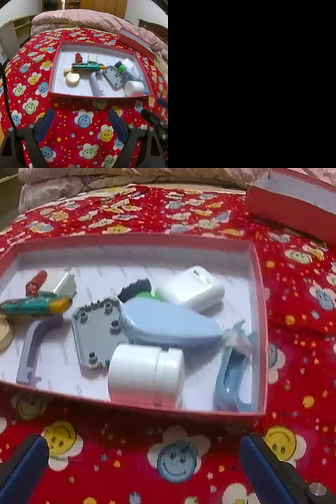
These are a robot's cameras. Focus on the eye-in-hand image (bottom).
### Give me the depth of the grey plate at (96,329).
21.2 cm.

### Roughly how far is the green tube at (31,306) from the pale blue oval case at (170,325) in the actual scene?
12.5 cm.

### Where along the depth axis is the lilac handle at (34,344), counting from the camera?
19.8 cm.

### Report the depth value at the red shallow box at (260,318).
19.2 cm.

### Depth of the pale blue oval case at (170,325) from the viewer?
17.6 cm.

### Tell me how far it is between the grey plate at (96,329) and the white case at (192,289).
8.7 cm.

